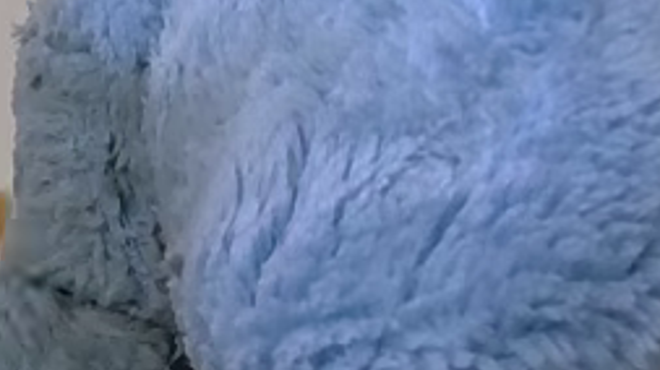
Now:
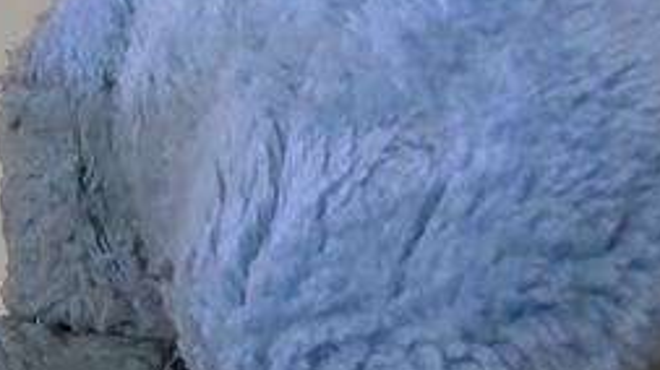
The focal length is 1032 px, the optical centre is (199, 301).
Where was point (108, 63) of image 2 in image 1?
moved
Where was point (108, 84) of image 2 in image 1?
moved
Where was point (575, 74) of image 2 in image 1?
moved
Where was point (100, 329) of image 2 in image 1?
moved
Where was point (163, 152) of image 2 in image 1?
moved
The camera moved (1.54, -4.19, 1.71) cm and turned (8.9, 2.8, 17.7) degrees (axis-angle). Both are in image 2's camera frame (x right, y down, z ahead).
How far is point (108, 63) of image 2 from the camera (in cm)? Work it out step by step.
In image 1: it moved, so can't triangulate
Depth by eye ≈ 10.7 cm
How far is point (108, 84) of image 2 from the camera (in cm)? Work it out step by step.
In image 1: it moved, so can't triangulate
Depth by eye ≈ 10.7 cm
